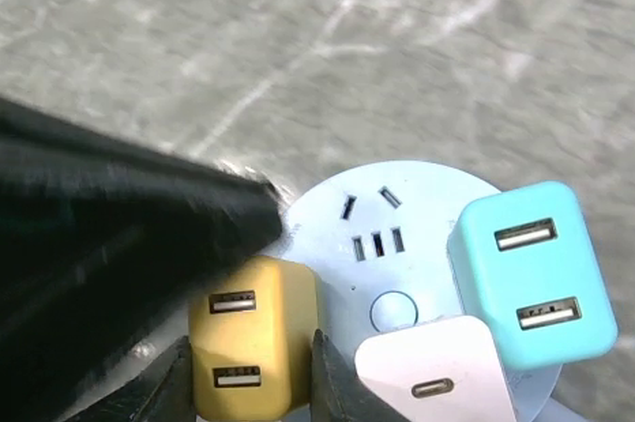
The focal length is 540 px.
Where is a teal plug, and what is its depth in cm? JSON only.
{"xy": [532, 275], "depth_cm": 12.7}
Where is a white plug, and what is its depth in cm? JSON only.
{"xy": [439, 384], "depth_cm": 9.5}
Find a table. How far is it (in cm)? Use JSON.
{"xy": [235, 42], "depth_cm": 20.5}
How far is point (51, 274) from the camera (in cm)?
8.8
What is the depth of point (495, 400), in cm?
9.2
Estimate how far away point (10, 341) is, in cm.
9.0
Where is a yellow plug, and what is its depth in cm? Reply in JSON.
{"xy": [250, 341], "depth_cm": 12.6}
